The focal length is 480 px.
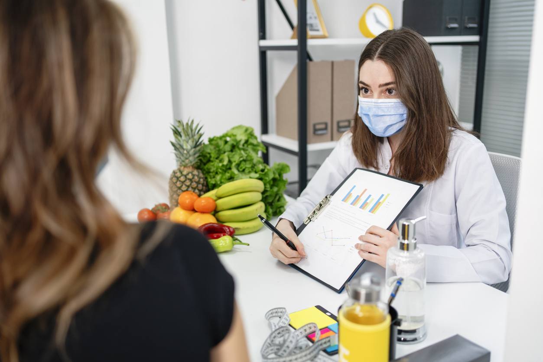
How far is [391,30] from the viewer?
4.82ft

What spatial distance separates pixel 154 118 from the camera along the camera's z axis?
2.47 m

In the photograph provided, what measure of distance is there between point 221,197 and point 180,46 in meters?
1.28

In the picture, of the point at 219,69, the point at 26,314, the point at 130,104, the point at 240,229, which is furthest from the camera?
the point at 219,69

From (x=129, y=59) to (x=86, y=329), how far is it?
292 mm

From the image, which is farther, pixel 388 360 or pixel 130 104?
pixel 388 360

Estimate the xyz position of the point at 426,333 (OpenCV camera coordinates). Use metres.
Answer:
(0.30, 0.30, 0.94)

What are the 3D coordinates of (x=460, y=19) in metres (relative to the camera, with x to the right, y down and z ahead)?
(1.05, -0.90, 2.66)

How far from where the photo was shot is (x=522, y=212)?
583 millimetres

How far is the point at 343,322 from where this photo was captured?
28.8 inches

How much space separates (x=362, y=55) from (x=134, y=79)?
108cm

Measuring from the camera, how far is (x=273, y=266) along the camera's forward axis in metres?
1.32

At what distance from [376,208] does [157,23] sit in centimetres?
164

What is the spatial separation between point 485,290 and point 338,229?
38 cm

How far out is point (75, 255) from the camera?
486 millimetres

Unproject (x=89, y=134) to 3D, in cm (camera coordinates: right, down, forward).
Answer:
(-19, -5, 49)

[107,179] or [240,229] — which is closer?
[240,229]

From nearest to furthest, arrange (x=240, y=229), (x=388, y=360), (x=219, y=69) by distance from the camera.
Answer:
(x=388, y=360), (x=240, y=229), (x=219, y=69)

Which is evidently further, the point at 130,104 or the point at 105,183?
the point at 105,183

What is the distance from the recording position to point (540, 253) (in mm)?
577

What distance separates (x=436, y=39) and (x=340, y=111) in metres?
0.65

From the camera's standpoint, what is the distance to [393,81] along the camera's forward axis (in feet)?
4.58

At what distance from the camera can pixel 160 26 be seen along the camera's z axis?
238 centimetres
